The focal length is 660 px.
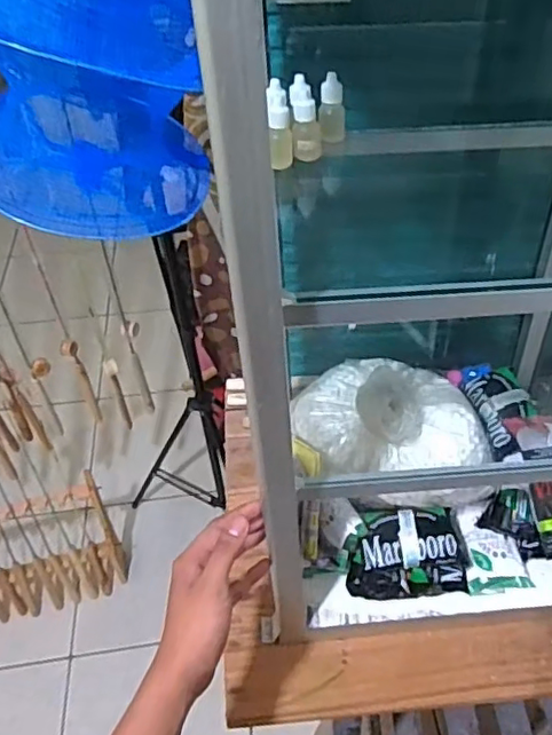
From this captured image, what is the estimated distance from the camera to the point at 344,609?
2.330 ft

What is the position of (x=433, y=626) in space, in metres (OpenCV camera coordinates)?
(0.181, 0.295, 0.738)

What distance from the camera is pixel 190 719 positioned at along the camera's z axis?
1381mm

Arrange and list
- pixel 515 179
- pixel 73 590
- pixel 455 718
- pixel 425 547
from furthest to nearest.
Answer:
pixel 73 590 > pixel 455 718 > pixel 515 179 > pixel 425 547

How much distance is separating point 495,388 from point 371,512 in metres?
0.212

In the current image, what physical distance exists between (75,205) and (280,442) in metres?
0.299

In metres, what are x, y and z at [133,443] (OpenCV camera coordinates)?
(-0.398, 0.215, 1.910)

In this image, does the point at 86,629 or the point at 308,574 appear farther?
the point at 86,629

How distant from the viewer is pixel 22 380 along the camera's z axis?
1283 millimetres

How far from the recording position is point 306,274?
83.0 centimetres

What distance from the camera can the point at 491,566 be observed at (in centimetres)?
70.8

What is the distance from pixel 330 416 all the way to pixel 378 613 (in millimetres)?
220

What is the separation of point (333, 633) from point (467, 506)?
0.208 meters

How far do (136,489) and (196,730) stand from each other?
24.17 inches

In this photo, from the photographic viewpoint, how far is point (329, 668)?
711 mm

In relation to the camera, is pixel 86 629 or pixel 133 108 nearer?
pixel 133 108

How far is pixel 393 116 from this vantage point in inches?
35.33

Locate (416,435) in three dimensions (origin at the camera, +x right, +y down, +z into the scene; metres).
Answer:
(0.157, 0.076, 0.719)

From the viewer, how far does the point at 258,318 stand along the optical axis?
0.401 metres

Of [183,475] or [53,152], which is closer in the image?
[53,152]

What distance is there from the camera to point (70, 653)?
1.580 metres

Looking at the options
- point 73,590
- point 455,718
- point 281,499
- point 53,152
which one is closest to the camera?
point 281,499

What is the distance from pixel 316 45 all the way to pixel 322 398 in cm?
44.9
